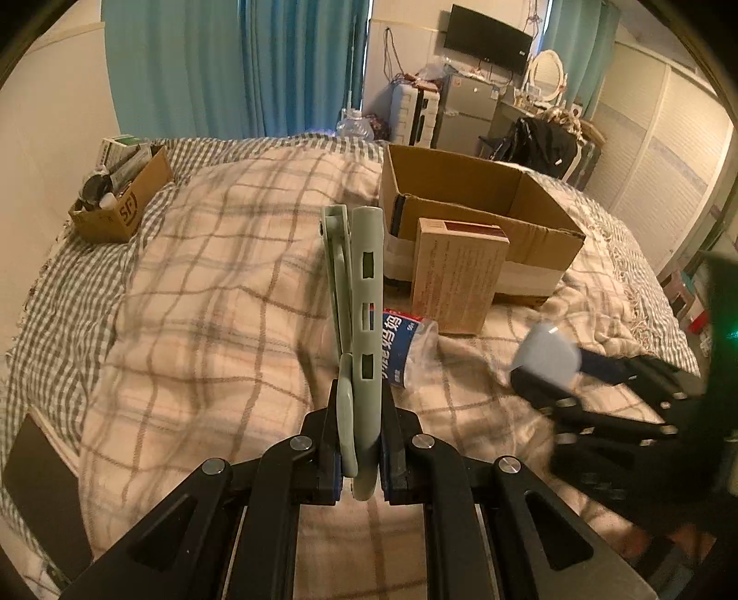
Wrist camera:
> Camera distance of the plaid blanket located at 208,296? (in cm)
About 22.9 cm from the camera.
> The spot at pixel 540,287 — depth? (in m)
Its depth is about 0.276 m.
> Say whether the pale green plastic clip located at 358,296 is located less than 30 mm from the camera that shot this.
nope
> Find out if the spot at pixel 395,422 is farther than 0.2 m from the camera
nope
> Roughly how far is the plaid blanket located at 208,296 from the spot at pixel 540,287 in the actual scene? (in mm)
About 345 mm, straight-line.
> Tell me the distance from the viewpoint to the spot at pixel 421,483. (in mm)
Around 66 mm.
